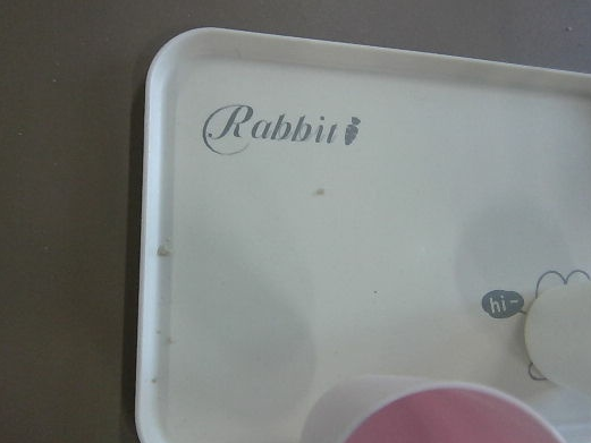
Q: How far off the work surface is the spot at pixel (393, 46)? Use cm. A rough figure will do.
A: 0 centimetres
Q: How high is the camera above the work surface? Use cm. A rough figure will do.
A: 26 centimetres
